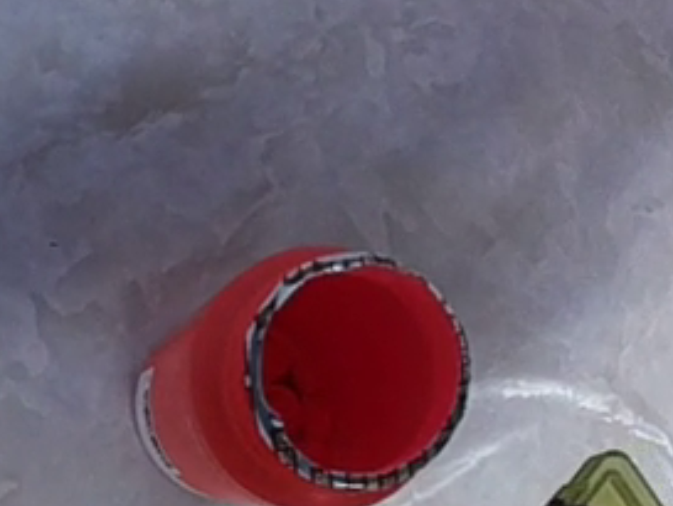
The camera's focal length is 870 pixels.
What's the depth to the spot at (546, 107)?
About 309mm.
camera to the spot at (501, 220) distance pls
Around 290mm.
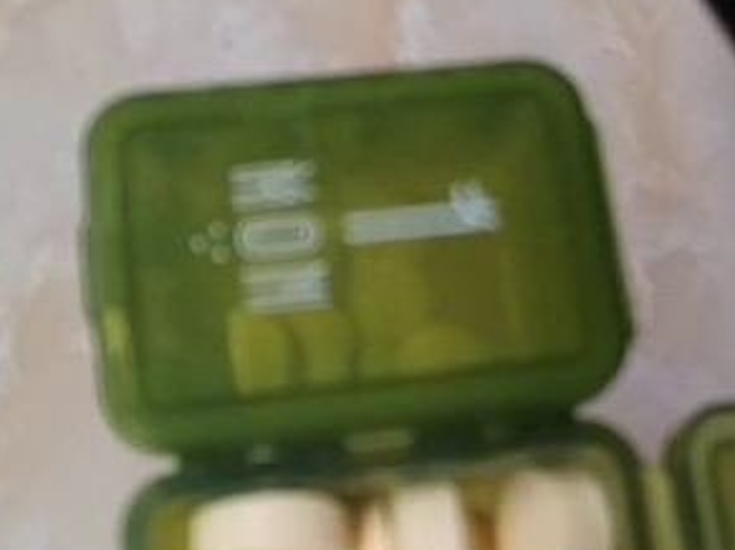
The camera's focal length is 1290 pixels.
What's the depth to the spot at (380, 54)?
About 224mm.
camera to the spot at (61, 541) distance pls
Around 191mm.
